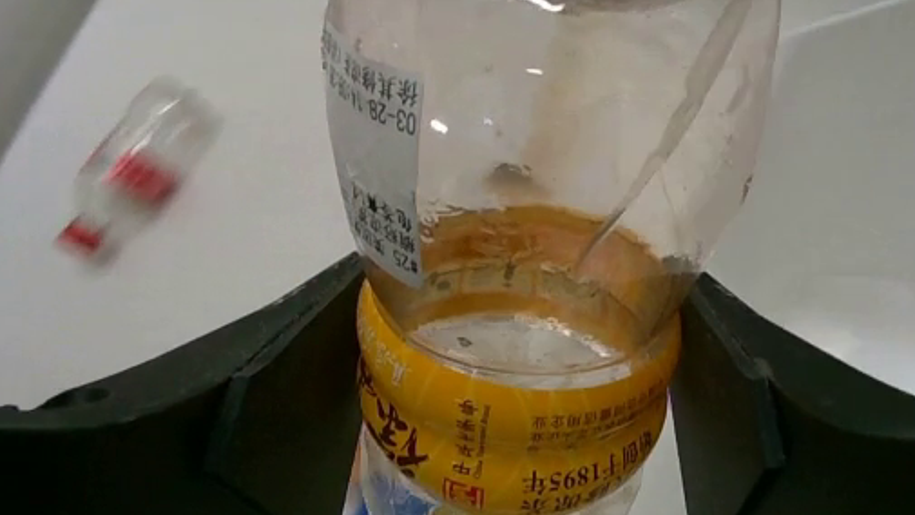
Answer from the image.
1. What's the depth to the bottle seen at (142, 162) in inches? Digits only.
24.6
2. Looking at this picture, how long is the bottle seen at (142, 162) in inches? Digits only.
7.1
